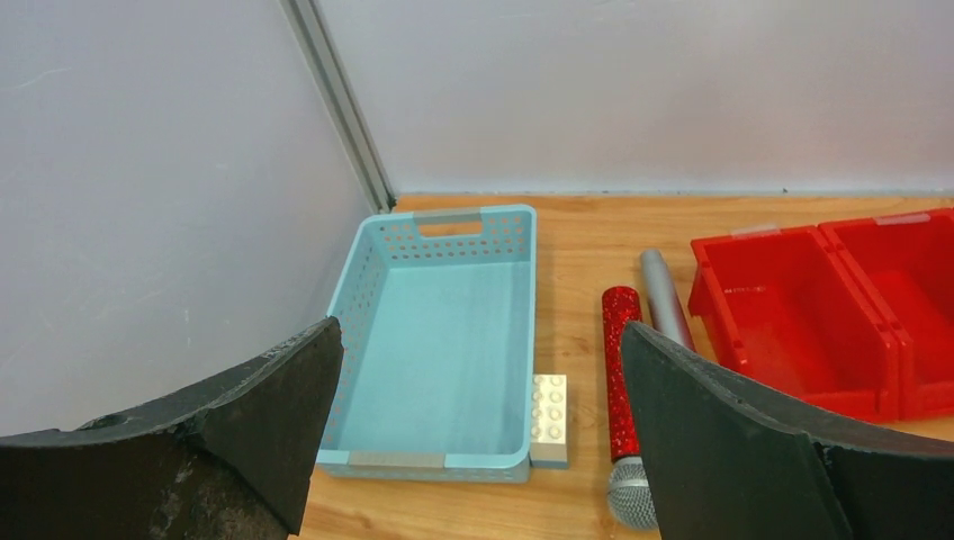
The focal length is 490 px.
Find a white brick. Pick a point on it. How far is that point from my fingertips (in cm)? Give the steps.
Where the fingertips would meet: pixel (480, 331), depth: about 14.9 cm
White brick: pixel (549, 419), depth: about 40.7 cm
Ahead = object depth - fingertip depth = 40.7 - 14.9 = 25.8 cm
Right of the fingertips: about 5.5 cm
Down from the fingertips: about 10.3 cm
Total distance = sqrt(ahead^2 + right^2 + down^2) = sqrt(25.8^2 + 5.5^2 + 10.3^2) = 28.3 cm
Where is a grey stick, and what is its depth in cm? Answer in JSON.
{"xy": [664, 298], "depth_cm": 50.0}
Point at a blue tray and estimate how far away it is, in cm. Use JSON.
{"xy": [450, 219], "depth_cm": 56.7}
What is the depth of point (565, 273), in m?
0.585
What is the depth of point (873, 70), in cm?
50.3
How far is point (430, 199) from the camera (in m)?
0.725
